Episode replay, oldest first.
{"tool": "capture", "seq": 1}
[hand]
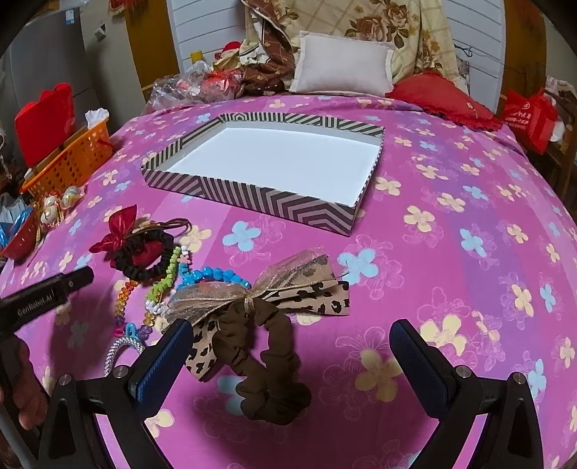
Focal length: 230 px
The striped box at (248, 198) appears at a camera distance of 9.5 inches.
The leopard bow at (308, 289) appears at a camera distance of 5.8 inches.
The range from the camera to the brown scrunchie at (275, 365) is 5.0 inches.
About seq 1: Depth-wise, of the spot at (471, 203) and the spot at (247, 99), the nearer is the spot at (471, 203).
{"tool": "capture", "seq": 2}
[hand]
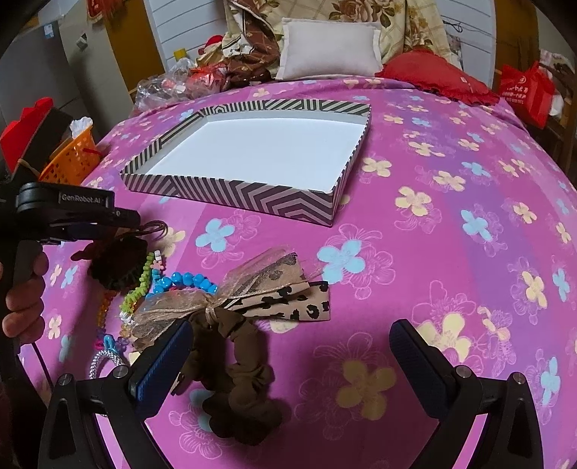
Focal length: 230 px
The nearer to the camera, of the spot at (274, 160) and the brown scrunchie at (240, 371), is the brown scrunchie at (240, 371).
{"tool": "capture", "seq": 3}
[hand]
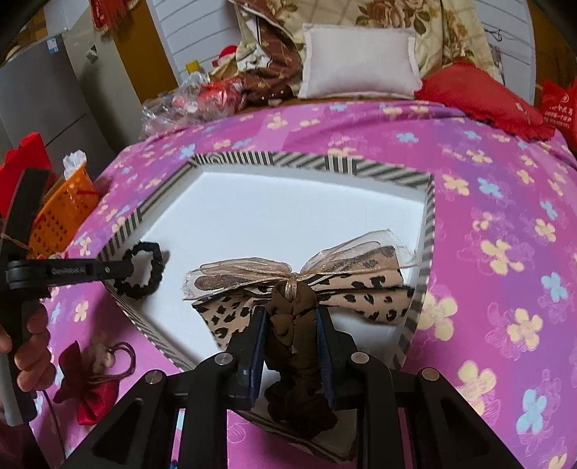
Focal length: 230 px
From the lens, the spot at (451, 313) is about 5.2 inches away.
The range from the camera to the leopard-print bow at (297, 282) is 5.1 inches.
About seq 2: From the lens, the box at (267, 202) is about 7.9 inches away.
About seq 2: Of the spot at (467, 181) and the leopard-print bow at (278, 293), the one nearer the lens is the leopard-print bow at (278, 293).
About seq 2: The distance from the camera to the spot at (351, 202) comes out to 8.4 inches.
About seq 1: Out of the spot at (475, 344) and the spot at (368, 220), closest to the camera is the spot at (475, 344).
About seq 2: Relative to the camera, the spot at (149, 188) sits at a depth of 10.8 inches.
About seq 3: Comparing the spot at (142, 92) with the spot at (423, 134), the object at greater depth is the spot at (142, 92).
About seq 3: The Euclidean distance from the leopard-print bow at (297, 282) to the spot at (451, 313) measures 4.6 inches.
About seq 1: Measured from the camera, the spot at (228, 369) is 5.6 inches away.
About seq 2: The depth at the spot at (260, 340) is 5.5 inches.
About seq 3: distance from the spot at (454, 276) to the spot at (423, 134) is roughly 11.0 inches
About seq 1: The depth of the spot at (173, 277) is 7.8 inches.
